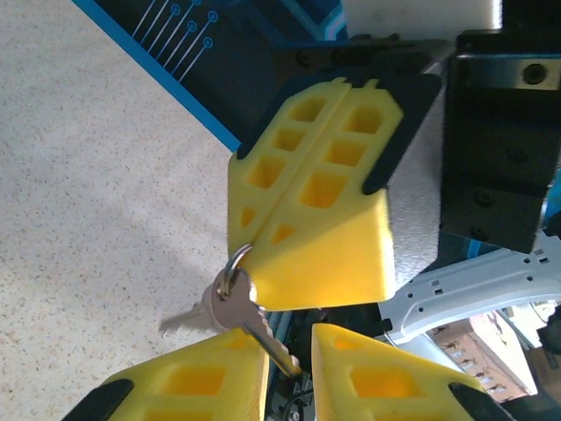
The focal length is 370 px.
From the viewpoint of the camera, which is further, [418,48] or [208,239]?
[208,239]

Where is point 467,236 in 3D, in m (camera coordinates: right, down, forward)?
(0.066, 0.009, 0.130)

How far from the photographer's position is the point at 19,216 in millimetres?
361

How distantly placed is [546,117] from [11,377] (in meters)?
0.378

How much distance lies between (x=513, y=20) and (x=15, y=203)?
42.5 centimetres

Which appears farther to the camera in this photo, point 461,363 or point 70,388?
point 461,363

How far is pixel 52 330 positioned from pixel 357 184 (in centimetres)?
34.5

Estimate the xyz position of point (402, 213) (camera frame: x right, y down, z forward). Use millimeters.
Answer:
(30, 1, 91)

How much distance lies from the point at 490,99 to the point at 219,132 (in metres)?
0.614

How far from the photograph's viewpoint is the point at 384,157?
0.086m

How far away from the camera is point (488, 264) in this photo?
38.5 centimetres

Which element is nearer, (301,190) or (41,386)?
(301,190)

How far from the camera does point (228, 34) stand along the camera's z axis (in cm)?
62.5

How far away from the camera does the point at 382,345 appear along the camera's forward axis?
0.252 ft

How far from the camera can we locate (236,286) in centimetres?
8.7

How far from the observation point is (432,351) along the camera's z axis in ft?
2.435

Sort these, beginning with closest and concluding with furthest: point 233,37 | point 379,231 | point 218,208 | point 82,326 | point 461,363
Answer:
point 379,231, point 82,326, point 218,208, point 233,37, point 461,363

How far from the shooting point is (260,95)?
0.668 meters

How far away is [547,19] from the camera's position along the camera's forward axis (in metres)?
0.154

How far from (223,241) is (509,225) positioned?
444mm

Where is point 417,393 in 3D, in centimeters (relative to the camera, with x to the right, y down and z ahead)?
(2.3, 3.0, 6.1)

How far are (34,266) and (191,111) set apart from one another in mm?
394

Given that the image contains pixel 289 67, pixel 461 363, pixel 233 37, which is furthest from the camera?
pixel 461 363
